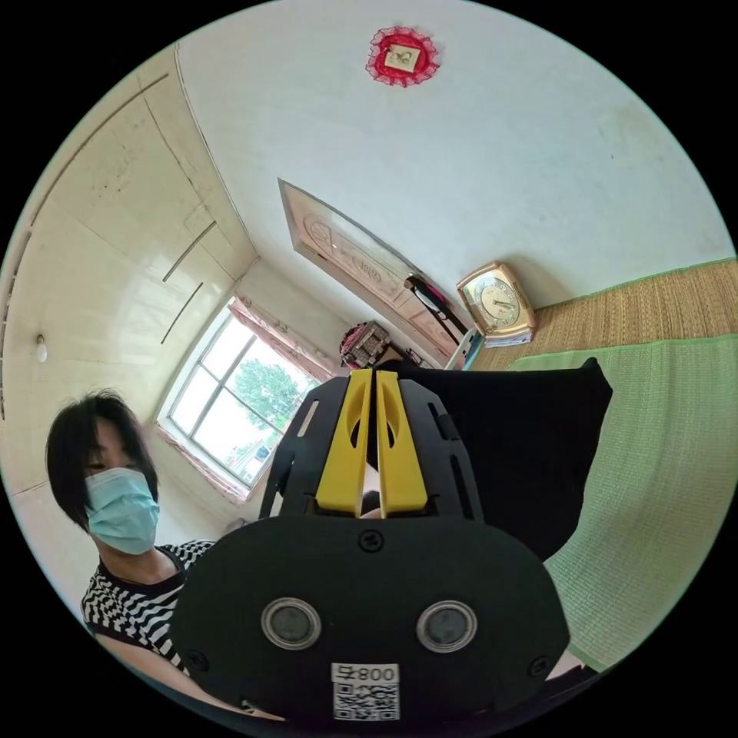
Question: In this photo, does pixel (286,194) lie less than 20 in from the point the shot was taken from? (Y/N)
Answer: N.

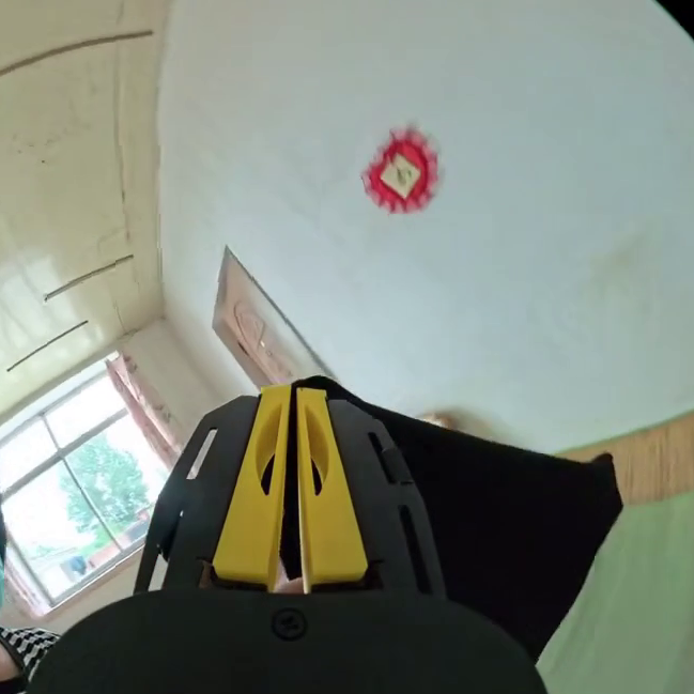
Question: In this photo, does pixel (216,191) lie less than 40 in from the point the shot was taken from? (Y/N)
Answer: N.

